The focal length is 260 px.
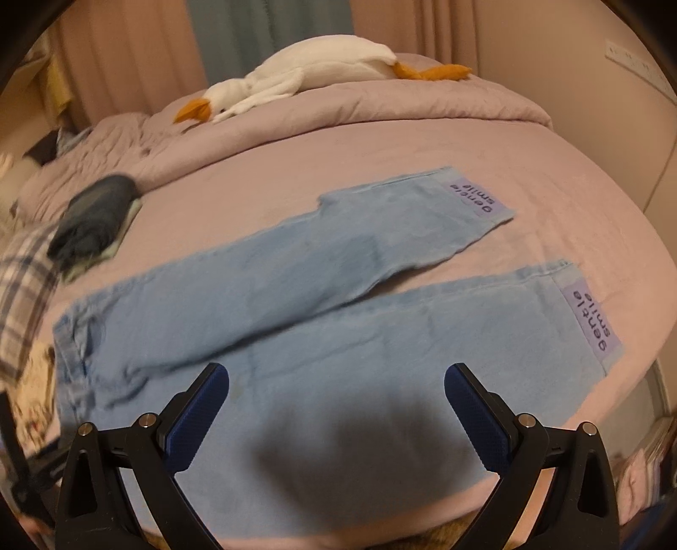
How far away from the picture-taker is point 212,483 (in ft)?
0.51

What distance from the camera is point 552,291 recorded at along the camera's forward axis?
211 millimetres

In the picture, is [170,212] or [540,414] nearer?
[540,414]

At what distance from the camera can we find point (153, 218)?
42.6 cm

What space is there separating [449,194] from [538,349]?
23.2cm

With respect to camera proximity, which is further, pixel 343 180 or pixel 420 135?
pixel 420 135

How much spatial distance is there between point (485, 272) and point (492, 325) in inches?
2.53

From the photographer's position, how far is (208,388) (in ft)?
0.29

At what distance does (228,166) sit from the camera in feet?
1.59

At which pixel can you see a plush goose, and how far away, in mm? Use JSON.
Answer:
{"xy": [309, 76], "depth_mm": 538}

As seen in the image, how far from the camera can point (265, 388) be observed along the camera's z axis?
0.668ft

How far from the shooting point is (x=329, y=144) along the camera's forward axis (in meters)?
0.46

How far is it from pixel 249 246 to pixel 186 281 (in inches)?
3.59

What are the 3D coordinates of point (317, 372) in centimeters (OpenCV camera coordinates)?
(-1.6, 6.8, 20.7)

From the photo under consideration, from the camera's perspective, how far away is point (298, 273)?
230mm

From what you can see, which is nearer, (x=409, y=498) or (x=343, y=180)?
(x=409, y=498)

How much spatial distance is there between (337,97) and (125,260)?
0.56 meters

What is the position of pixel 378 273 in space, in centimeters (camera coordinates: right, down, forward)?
(3.4, -1.4, 22.0)
